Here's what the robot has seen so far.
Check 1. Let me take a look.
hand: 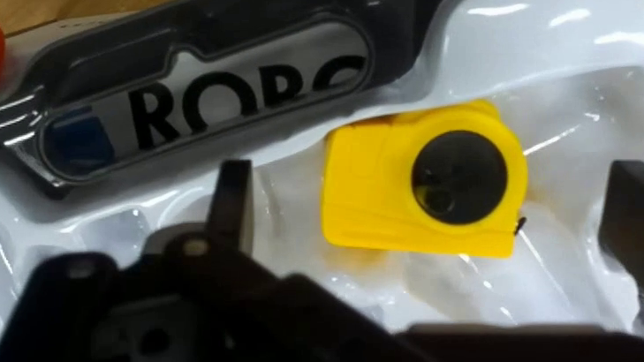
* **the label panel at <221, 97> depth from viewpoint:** 0.245 m
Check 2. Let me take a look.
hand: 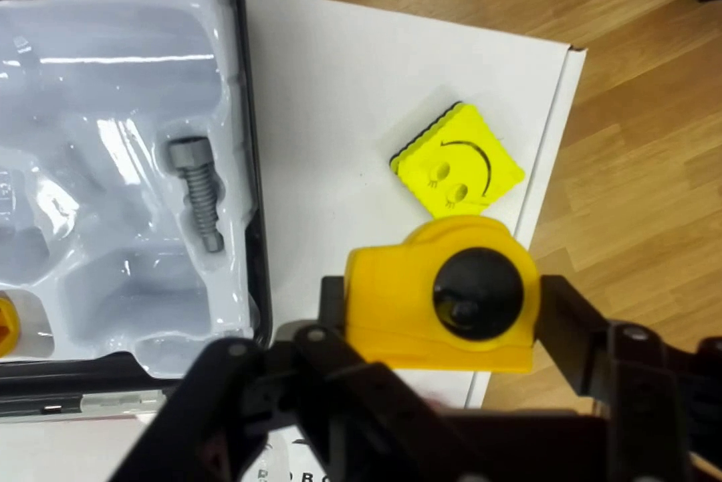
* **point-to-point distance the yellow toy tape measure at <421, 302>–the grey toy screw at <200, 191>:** 0.118 m
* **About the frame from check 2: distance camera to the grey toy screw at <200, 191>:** 0.220 m
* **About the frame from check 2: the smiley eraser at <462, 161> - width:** 0.050 m
